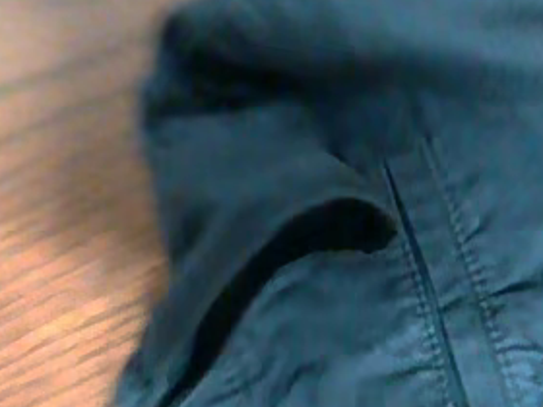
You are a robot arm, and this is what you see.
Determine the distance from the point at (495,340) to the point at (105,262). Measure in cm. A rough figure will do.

It comes to 12 centimetres.

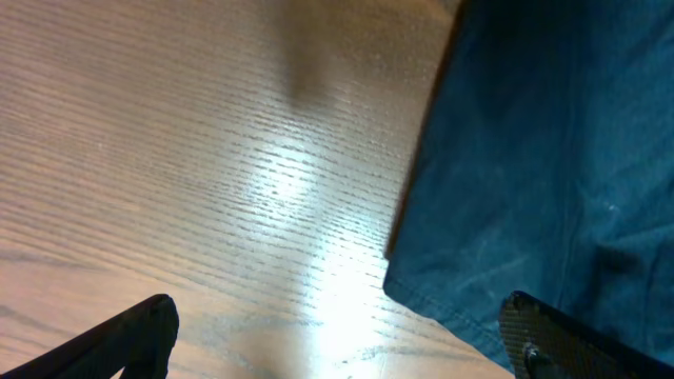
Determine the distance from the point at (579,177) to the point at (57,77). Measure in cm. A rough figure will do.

It comes to 26 centimetres.

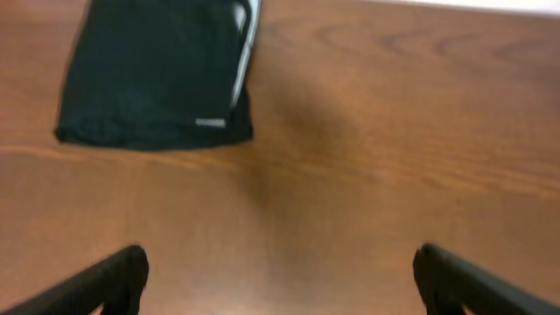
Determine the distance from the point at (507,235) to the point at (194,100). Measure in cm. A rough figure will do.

It comes to 45 centimetres.

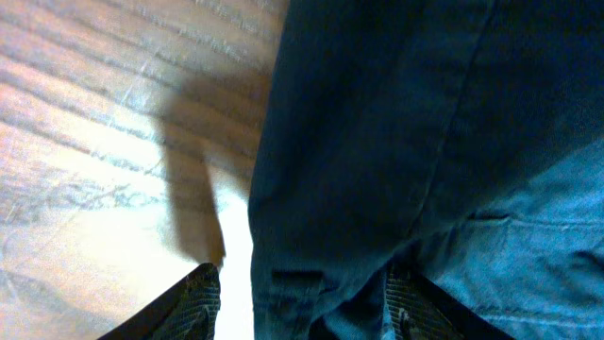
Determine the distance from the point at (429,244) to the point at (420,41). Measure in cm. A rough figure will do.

It comes to 6 centimetres.

